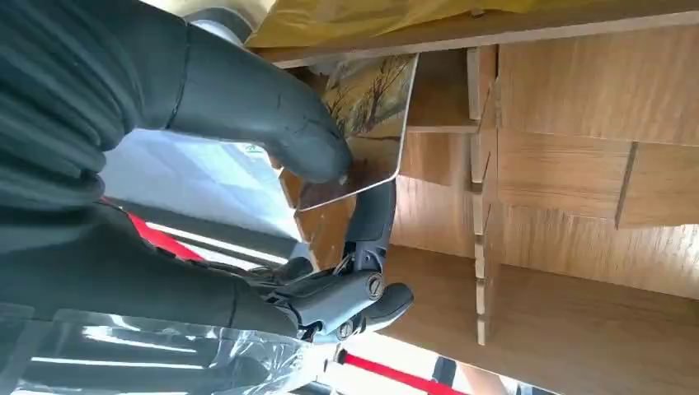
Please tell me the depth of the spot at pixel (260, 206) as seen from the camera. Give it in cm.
287.2 centimetres
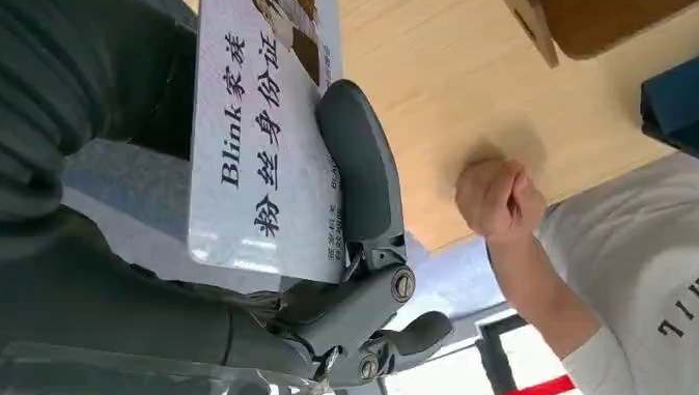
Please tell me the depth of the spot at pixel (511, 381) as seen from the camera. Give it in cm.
303.7 centimetres
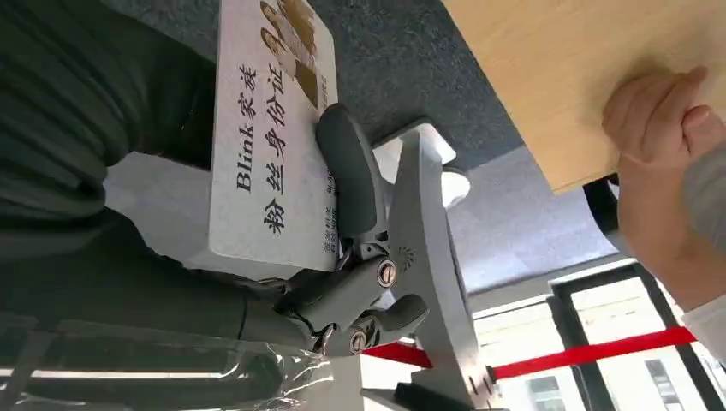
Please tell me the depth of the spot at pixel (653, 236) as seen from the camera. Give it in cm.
52.5 centimetres
